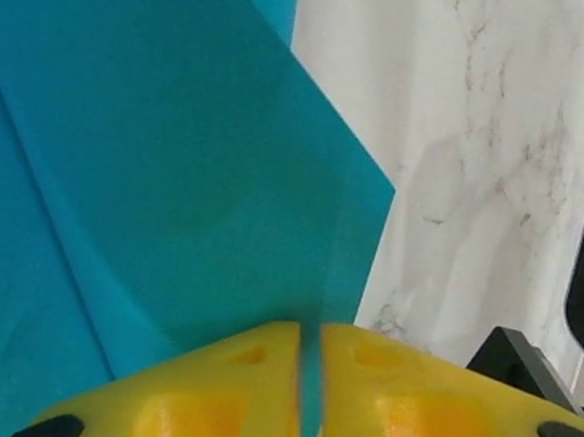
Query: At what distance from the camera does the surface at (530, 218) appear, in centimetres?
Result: 31.7 centimetres.
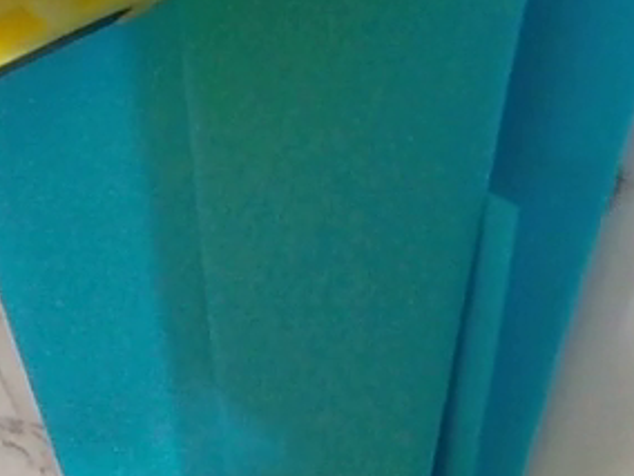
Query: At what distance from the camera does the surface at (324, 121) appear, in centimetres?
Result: 7.8 centimetres.
